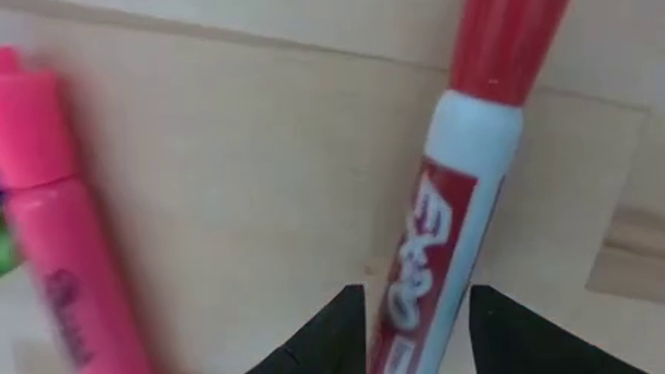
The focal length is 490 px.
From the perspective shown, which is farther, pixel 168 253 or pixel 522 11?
pixel 168 253

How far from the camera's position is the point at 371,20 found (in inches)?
3.97

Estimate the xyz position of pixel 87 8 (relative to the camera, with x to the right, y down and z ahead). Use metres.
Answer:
(-0.054, -0.039, 0.113)

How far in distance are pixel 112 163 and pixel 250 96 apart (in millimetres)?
41

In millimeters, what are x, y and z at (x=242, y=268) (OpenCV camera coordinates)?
(-23, 21, 127)

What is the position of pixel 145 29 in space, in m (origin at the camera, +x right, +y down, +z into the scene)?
(-0.041, -0.034, 0.112)

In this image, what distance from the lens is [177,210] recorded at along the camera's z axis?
4.95 inches

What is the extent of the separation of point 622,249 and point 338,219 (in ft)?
0.217

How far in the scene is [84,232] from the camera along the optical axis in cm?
11.8

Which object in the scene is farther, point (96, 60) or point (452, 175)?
point (96, 60)

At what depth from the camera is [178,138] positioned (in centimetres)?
11.9

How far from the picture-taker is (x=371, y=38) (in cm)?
10.2

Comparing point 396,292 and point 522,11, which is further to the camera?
point 396,292

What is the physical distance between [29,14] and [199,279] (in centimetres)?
7.3

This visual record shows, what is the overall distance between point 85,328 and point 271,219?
0.054m

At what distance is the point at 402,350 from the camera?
4.08 inches

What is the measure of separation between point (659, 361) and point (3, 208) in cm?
16.4

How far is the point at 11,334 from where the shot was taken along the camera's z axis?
0.153 metres

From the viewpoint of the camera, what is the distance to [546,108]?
3.89 inches

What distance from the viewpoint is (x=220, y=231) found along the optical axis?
0.410 ft

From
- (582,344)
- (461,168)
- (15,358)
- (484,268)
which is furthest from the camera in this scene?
(15,358)

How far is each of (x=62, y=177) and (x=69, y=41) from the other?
3.1 cm

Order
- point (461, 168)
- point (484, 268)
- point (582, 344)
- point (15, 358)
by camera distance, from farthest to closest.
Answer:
point (15, 358) > point (484, 268) > point (461, 168) > point (582, 344)
